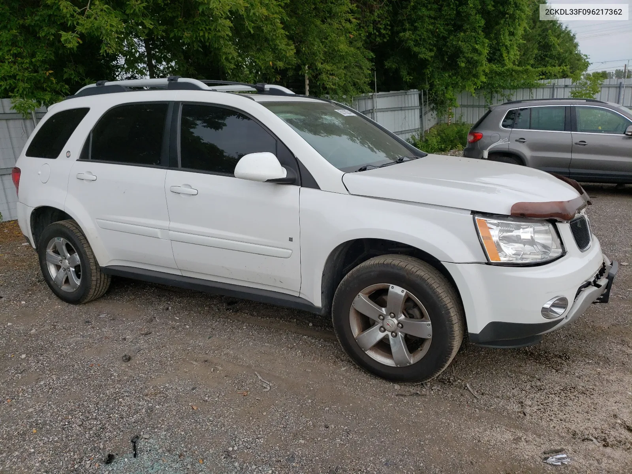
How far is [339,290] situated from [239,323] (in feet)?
4.31

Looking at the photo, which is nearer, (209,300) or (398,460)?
(398,460)

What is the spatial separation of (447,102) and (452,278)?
1640 centimetres

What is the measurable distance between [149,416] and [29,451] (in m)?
0.63

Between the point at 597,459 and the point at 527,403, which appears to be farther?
the point at 527,403

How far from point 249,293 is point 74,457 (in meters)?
1.52

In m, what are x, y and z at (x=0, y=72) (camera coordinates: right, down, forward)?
(-4.34, -2.27, 7.05)

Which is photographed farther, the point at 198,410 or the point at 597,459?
the point at 198,410

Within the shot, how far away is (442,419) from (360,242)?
120 cm

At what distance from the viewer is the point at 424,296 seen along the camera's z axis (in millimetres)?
3004

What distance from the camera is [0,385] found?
343 cm

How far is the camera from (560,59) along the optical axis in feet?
135

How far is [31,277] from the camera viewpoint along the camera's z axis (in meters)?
5.68

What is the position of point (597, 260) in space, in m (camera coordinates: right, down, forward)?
(1.82, 0.15, 3.30)

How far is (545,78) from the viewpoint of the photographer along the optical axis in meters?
18.3

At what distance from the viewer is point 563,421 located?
2887 mm

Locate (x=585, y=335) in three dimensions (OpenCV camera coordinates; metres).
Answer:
(2.06, 0.75, 3.90)

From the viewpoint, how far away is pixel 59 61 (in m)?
7.98

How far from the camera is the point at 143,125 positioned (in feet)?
13.6

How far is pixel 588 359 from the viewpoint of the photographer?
11.7ft

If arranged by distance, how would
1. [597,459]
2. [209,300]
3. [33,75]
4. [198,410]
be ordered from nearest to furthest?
1. [597,459]
2. [198,410]
3. [209,300]
4. [33,75]

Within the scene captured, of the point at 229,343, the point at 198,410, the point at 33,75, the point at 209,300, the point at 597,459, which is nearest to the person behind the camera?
the point at 597,459

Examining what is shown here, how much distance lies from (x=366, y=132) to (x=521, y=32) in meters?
15.6
